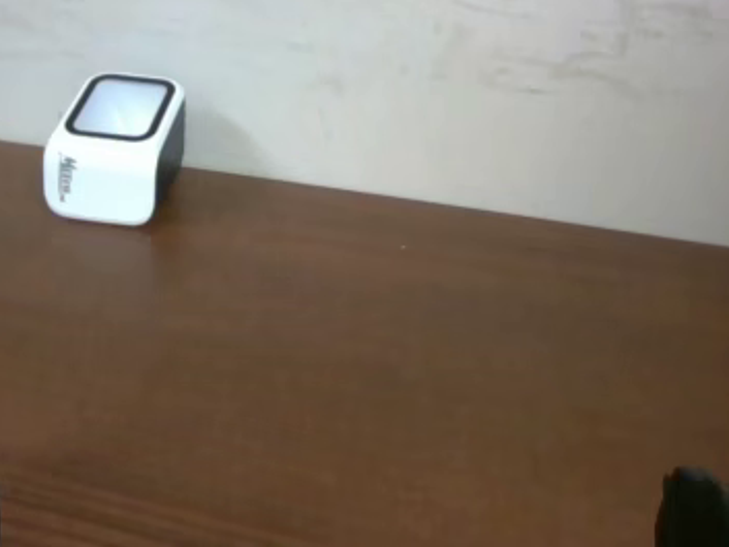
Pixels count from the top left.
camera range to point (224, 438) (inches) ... 13.4
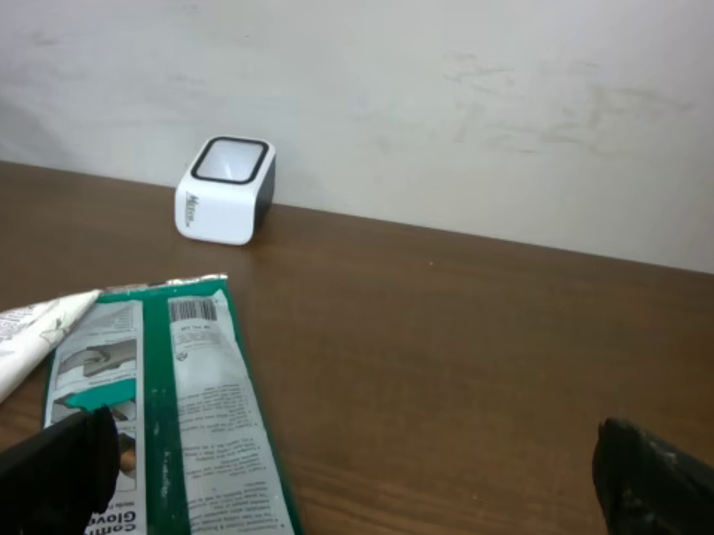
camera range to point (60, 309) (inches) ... 13.7
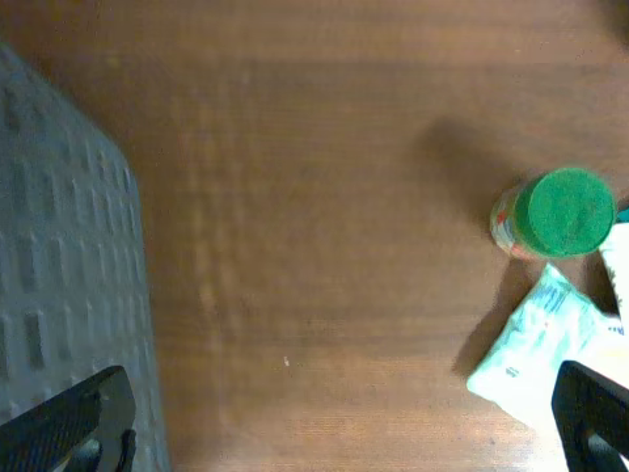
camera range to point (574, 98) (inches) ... 15.5
